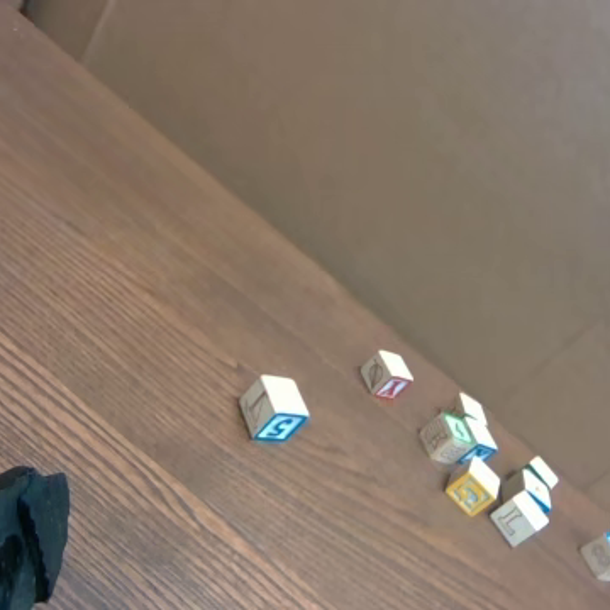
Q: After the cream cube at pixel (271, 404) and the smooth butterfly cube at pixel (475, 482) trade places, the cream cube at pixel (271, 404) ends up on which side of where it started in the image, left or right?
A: right
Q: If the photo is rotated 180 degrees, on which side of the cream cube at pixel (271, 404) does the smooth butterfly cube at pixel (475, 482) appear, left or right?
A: left
